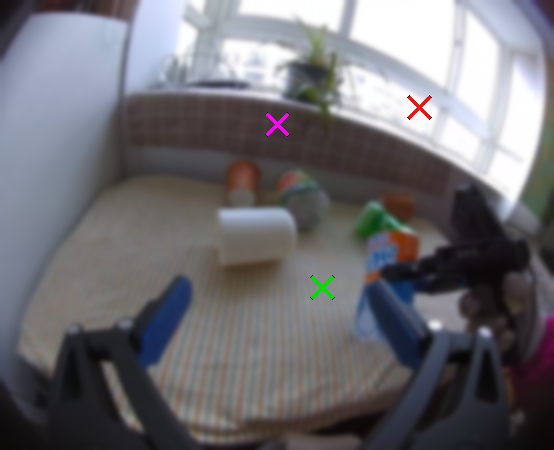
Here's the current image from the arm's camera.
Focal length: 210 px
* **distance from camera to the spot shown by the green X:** 27.6 centimetres
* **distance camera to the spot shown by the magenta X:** 42.6 centimetres
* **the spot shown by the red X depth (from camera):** 110.7 centimetres
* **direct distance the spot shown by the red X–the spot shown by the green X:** 154.7 centimetres
